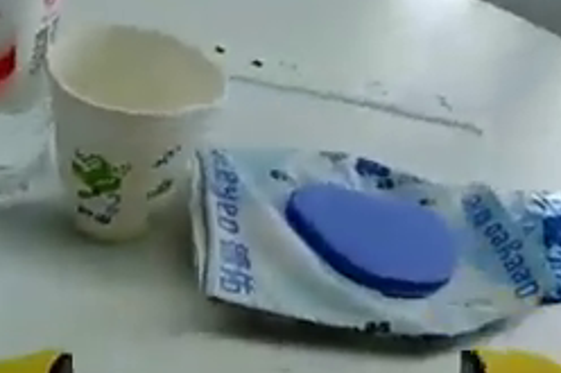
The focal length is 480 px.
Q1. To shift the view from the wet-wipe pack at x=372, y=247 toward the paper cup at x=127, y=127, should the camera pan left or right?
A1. left

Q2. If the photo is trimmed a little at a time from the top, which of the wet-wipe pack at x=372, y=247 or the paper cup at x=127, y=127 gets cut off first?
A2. the paper cup

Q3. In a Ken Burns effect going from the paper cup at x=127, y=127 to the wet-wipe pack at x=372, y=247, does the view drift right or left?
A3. right

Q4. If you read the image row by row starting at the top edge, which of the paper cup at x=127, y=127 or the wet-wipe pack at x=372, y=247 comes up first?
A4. the paper cup

